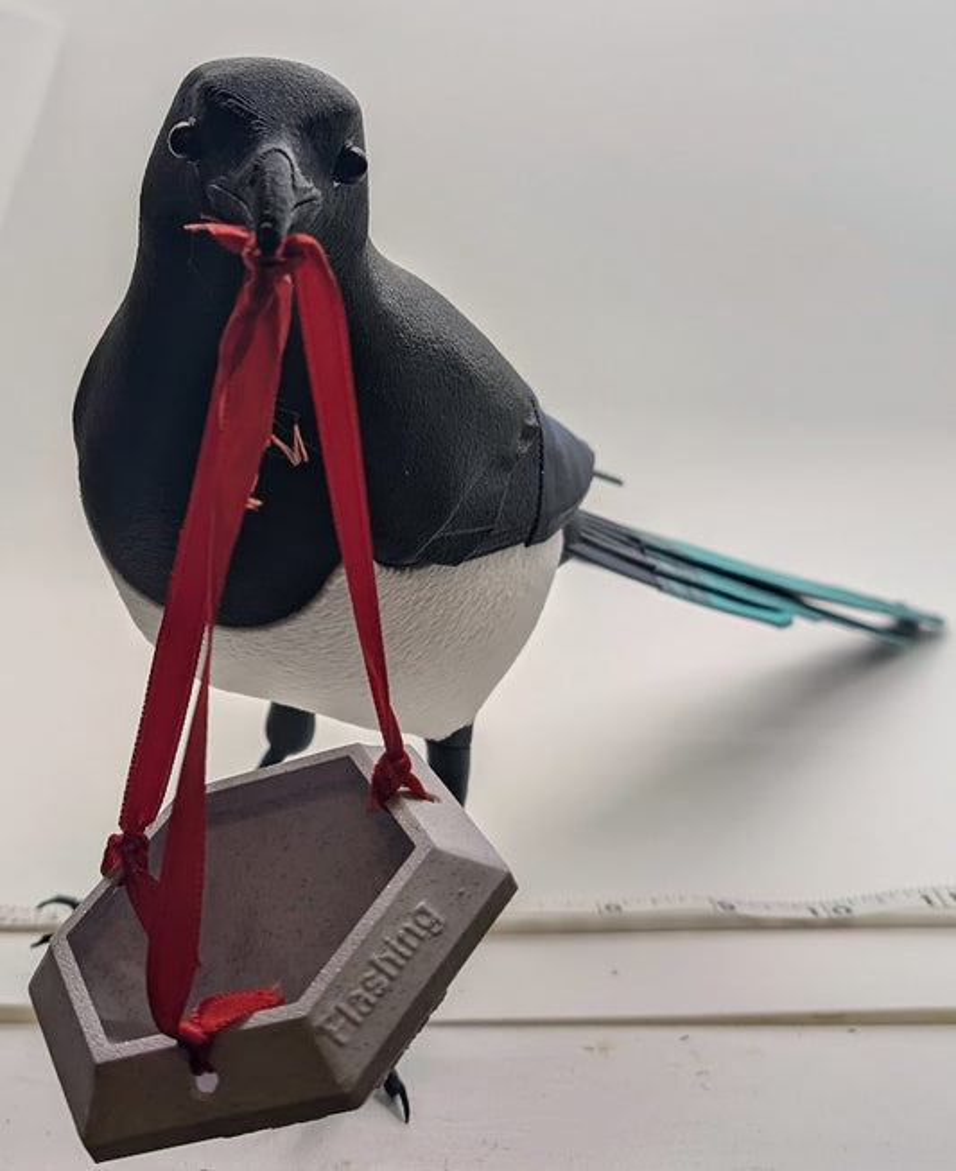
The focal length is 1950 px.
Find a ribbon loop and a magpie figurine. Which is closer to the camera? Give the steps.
Ribbon loop: at (203, 596), depth ≈ 35.9 cm
Magpie figurine: at (418, 447), depth ≈ 41.9 cm
Comparison: 35.9 < 41.9
Closer: ribbon loop
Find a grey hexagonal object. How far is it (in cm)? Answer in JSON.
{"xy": [268, 929], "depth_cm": 38.3}
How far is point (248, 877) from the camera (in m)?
0.389
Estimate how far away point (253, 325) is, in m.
0.348
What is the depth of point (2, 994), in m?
0.508
